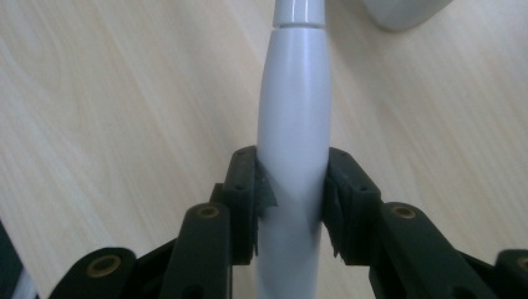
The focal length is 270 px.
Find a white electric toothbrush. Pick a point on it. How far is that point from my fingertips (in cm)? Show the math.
Where the fingertips would meet: pixel (284, 165), depth ~ 11.2 cm
White electric toothbrush: pixel (293, 125), depth ~ 8.3 cm
Forward = object depth - fingertip depth = 8.3 - 11.2 = -2.9 cm
Right of the fingertips ~ 0.0 cm
Down from the fingertips ~ -1.4 cm
Distance = sqrt(forward**2 + right**2 + down**2) = sqrt((-2.9)**2 + 0.0**2 + (-1.4)**2) = 3.2 cm
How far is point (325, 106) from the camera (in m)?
0.085
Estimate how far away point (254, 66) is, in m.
0.192
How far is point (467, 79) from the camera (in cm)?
20.7
